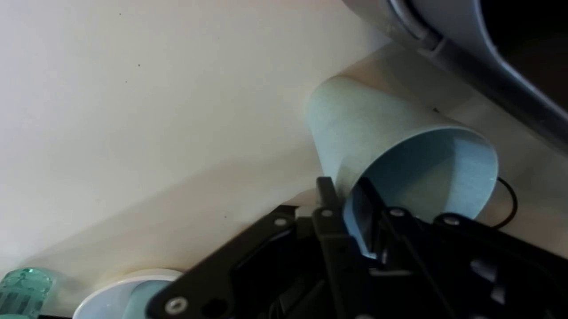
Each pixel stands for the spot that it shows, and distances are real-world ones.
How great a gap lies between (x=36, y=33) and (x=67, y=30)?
1.8 cm

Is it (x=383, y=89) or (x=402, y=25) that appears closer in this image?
(x=402, y=25)

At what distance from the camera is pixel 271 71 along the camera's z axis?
246 mm

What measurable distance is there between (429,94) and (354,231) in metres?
0.184

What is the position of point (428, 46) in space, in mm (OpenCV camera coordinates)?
(61, -49, 139)

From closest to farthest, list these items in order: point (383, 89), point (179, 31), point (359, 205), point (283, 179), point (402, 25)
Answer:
point (402, 25)
point (359, 205)
point (179, 31)
point (383, 89)
point (283, 179)

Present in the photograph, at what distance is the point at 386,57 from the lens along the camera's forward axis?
0.261m

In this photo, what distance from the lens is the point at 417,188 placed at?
0.717 ft

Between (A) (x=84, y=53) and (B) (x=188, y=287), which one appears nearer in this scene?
(B) (x=188, y=287)

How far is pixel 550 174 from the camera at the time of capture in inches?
15.52

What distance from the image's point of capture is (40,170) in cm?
24.7

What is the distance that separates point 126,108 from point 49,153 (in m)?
0.068

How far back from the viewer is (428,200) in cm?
21.1

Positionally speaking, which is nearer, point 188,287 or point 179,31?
point 188,287

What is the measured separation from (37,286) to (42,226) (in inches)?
2.43

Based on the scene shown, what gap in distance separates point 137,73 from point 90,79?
0.099 feet

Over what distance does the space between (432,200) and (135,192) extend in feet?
0.763

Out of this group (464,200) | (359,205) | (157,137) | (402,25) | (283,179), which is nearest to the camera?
(402,25)

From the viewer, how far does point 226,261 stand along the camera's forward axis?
99 millimetres

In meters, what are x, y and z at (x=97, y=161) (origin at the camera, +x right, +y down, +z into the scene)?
(-0.147, 0.000, 0.253)

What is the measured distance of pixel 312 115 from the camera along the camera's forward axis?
0.246 meters

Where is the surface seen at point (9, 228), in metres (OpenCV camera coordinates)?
(-0.227, 0.056, 0.268)

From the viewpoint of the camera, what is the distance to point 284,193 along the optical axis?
316mm
